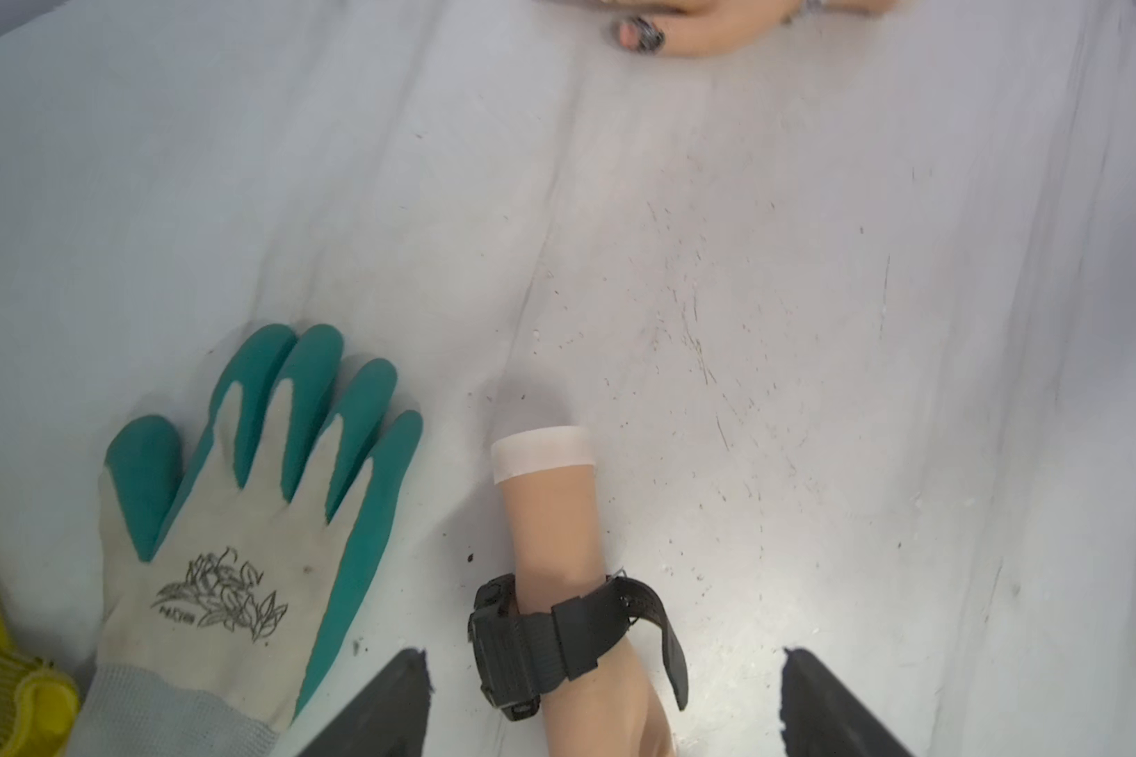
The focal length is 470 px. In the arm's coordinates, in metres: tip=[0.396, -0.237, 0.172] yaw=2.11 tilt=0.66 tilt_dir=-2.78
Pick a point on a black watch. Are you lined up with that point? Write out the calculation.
Black watch: pixel (534, 650)
Going straight down, the gripper lands at: (575, 585)
Error right in the image ≈ -0.017 m
Error up in the image ≈ -0.019 m
Image right, in the arm's axes = (cos(yaw), sin(yaw)) = (cos(2.11), sin(2.11)) = (-0.513, 0.858)
Image up, in the arm's axes = (-sin(yaw), cos(yaw)) = (-0.858, -0.513)
Move = error right * image right + error up * image up = -0.017 * (-0.513, 0.858) + (-0.019) * (-0.858, -0.513) = (0.025, -0.005) m
Target = tip + move = (0.396, -0.237) + (0.025, -0.005) = (0.421, -0.242) m
Length of the move = sqrt(0.025^2 + (-0.005)^2) = 0.025 m
Lined up (within 0.02 m)? 0.025 >= 0.02, so no
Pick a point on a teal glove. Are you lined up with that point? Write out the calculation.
Teal glove: pixel (242, 551)
Going straight down, the gripper lands at: (575, 585)
Error right in the image ≈ -0.145 m
Error up in the image ≈ 0.013 m
Image right, in the arm's axes = (cos(yaw), sin(yaw)) = (cos(2.11), sin(2.11)) = (-0.513, 0.858)
Image up, in the arm's axes = (-sin(yaw), cos(yaw)) = (-0.858, -0.513)
Move = error right * image right + error up * image up = -0.145 * (-0.513, 0.858) + 0.013 * (-0.858, -0.513) = (0.063, -0.131) m
Target = tip + move = (0.396, -0.237) + (0.063, -0.131) = (0.459, -0.368) m
Length of the move = sqrt(0.063^2 + (-0.131)^2) = 0.145 m
Lined up (within 0.02 m)? 0.145 >= 0.02, so no
